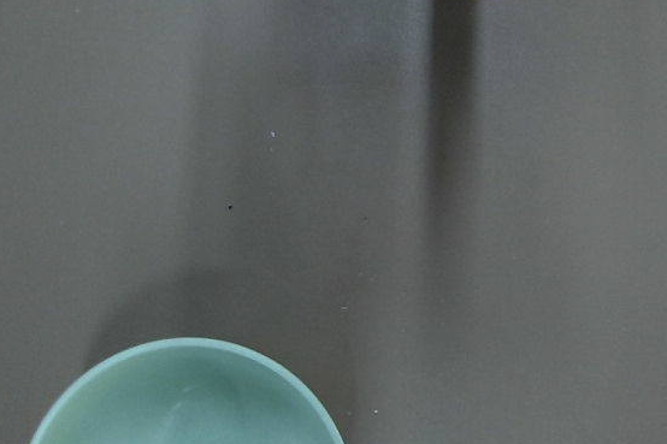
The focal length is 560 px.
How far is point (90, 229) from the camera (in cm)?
28.5
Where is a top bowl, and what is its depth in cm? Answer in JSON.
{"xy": [179, 421], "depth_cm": 27.1}
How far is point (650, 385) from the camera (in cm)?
27.9
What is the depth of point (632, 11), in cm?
29.7
